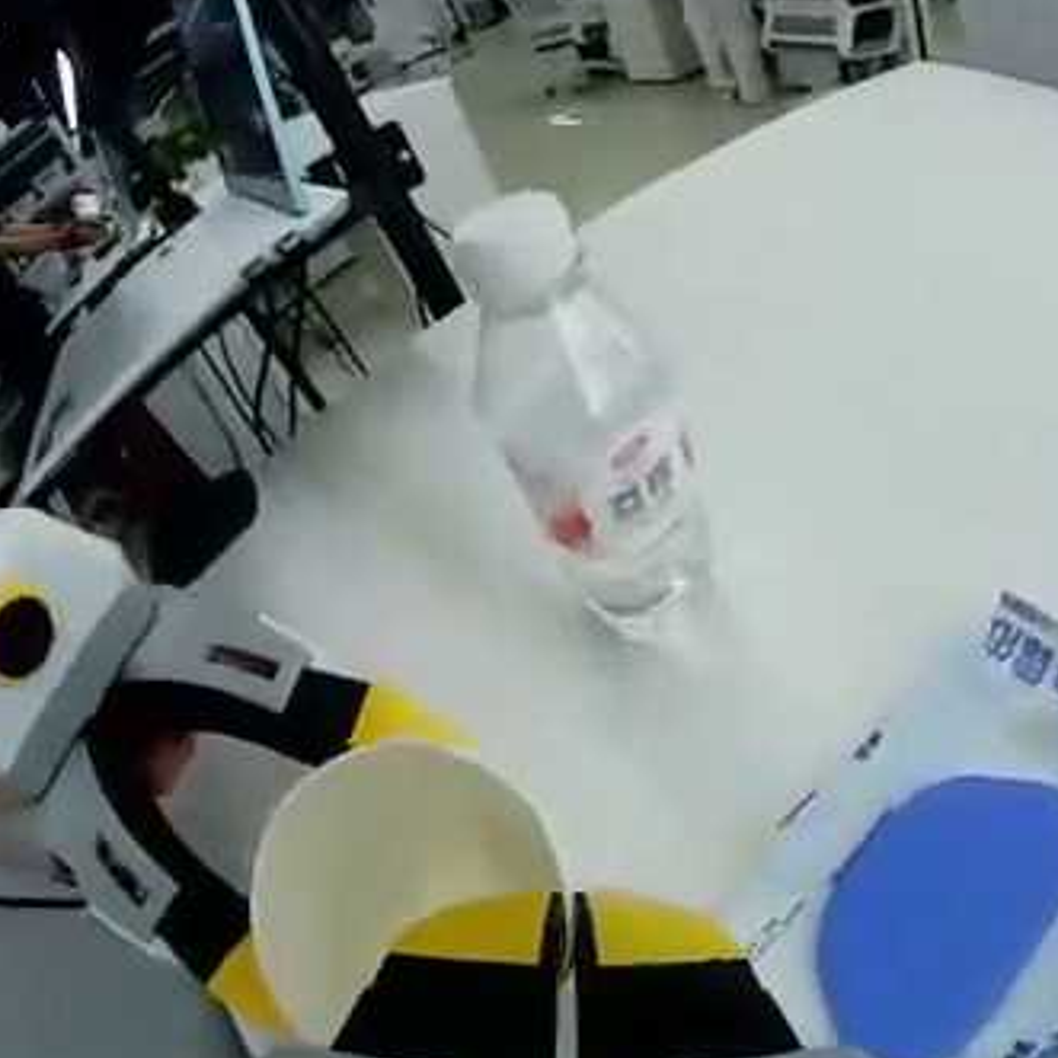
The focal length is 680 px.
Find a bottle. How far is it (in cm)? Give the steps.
Position in the image: (596, 474)
Opposite edges: (501, 452), (663, 362)
Size in pixels = √((663 - 501)² + (452 - 362)²) = 185 px
Actual size ≈ 5.5 cm
Depth = focal length · actual size / size in pixels = 680 · 5.5 / 185 = 20.2 cm
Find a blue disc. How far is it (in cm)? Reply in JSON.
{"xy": [982, 874], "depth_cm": 17.1}
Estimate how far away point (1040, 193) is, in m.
0.375
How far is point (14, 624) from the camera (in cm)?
12.5
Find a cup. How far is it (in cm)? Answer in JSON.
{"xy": [378, 861], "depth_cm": 13.8}
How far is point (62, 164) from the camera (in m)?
2.760
